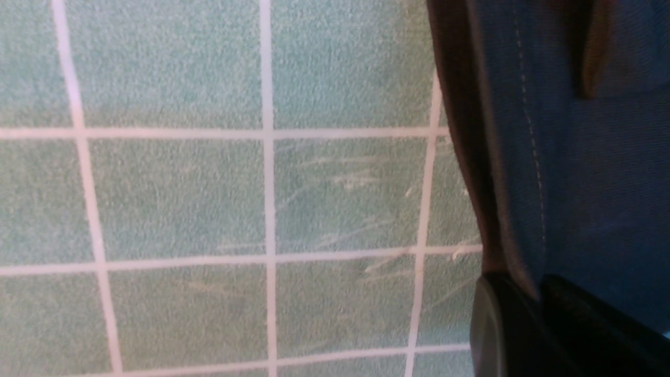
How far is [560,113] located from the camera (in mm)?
132

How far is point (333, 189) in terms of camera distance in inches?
5.53

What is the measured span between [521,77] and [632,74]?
0.116 ft

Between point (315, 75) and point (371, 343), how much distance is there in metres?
0.09

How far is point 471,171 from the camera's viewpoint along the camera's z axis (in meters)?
0.13

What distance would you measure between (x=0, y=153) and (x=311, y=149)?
0.08m

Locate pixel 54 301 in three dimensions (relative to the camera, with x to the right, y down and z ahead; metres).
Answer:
(-0.082, 0.031, 0.138)

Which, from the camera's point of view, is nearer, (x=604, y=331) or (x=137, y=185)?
(x=604, y=331)

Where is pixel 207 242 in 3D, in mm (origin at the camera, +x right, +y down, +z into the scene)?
(-38, 14, 139)

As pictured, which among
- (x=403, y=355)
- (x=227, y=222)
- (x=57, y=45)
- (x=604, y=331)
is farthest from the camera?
(x=403, y=355)

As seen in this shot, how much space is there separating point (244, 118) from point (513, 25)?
0.07 m

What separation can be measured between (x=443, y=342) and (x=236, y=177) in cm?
9.4

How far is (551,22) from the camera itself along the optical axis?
0.12 metres

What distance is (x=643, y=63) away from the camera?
0.427ft

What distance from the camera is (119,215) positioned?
132mm

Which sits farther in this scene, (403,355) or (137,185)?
(403,355)

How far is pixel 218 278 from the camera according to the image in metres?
0.14

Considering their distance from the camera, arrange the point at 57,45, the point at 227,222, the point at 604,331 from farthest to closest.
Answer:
1. the point at 227,222
2. the point at 57,45
3. the point at 604,331

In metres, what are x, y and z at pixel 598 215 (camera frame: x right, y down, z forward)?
(0.079, 0.006, 0.144)

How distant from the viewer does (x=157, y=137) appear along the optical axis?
12.6 centimetres

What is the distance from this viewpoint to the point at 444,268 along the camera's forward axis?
157mm

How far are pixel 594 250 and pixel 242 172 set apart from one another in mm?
109

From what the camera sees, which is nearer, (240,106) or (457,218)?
(240,106)
